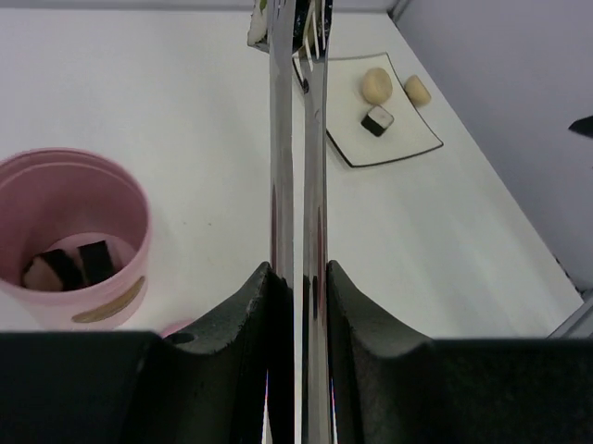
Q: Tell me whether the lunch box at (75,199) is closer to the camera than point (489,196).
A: Yes
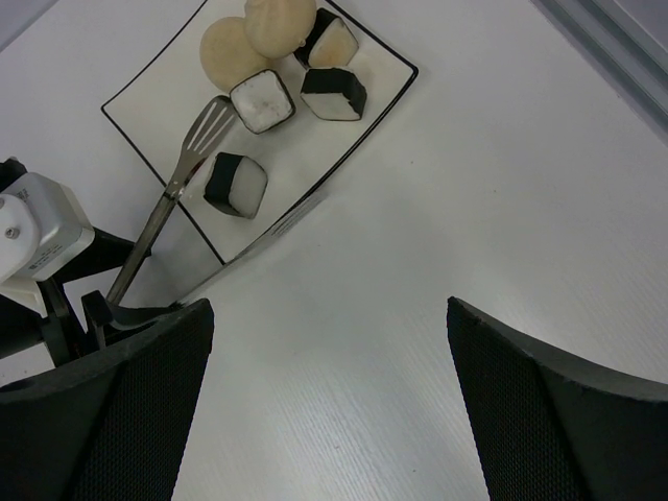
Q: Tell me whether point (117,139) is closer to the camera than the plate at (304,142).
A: No
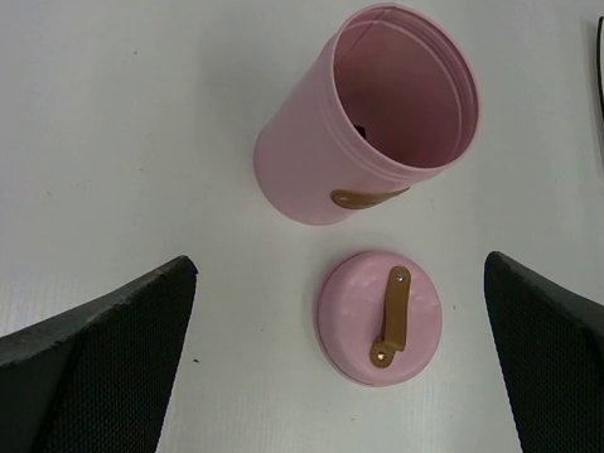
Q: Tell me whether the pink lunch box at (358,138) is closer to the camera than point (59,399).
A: No
